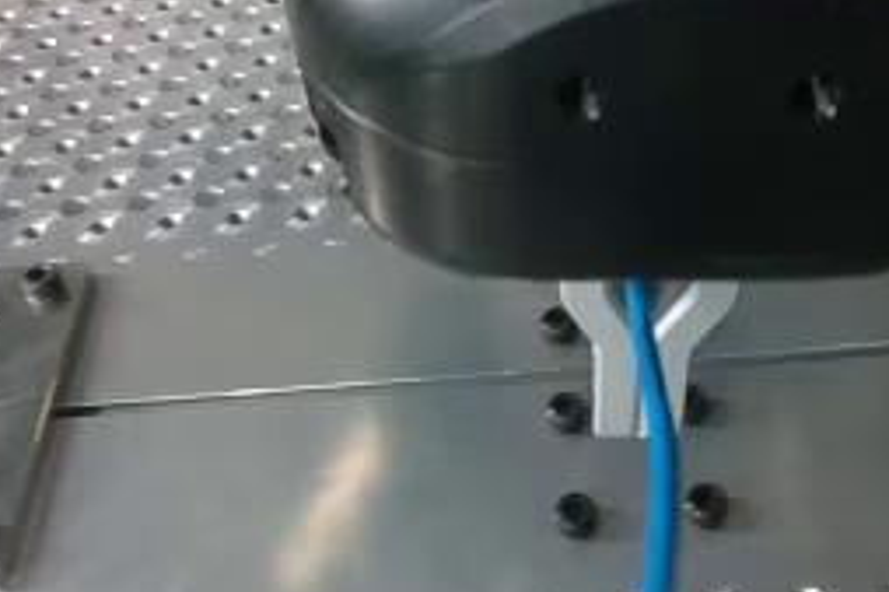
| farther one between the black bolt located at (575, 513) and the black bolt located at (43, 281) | the black bolt located at (43, 281) |
